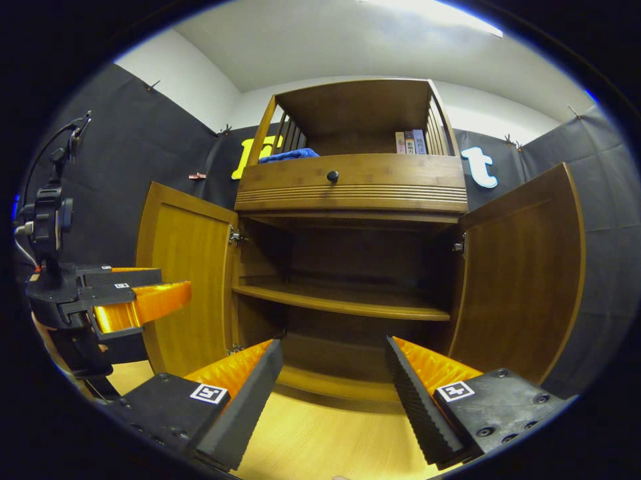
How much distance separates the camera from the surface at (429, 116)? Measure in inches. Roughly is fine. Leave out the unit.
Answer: 24
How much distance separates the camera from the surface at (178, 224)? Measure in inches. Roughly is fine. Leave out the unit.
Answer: 14
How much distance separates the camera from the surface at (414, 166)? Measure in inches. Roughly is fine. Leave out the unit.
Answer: 16
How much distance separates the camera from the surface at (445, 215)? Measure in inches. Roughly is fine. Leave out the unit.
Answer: 15
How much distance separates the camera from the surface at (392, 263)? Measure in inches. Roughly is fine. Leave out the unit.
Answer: 30
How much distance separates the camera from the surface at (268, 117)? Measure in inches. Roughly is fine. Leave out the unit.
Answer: 25
